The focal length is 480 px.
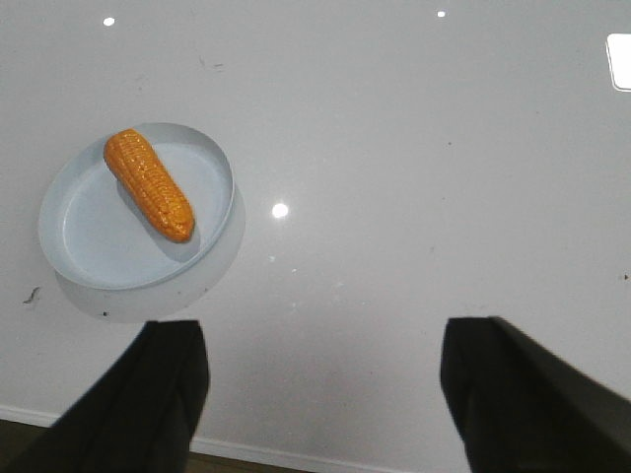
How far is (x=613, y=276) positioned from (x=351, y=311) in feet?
0.69

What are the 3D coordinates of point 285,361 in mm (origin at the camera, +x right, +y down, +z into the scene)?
(-21, 108, 385)

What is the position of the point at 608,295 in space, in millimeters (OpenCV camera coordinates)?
(234, 55, 386)

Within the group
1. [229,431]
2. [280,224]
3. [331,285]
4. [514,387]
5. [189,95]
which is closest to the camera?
[514,387]

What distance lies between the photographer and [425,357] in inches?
14.80

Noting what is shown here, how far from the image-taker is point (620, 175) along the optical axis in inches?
17.27

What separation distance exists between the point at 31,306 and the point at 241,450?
0.23m

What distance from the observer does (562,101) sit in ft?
1.60

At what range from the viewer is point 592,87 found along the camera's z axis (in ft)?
1.62

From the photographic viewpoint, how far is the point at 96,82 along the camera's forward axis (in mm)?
571

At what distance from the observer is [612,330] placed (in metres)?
0.37

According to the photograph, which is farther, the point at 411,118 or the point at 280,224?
the point at 411,118

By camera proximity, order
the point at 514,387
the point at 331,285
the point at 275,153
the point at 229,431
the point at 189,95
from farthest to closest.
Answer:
the point at 189,95 → the point at 275,153 → the point at 331,285 → the point at 229,431 → the point at 514,387

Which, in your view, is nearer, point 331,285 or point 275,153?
point 331,285

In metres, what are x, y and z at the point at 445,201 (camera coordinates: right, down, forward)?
(0.121, -0.022, 0.443)

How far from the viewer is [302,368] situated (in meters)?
0.38

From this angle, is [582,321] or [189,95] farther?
[189,95]

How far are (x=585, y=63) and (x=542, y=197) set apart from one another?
180mm

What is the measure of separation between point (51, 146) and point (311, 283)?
33.0 cm

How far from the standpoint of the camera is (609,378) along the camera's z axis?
14.00 inches

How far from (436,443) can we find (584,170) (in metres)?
0.28

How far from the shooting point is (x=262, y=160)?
0.49 meters

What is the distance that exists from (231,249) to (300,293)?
3.08 inches
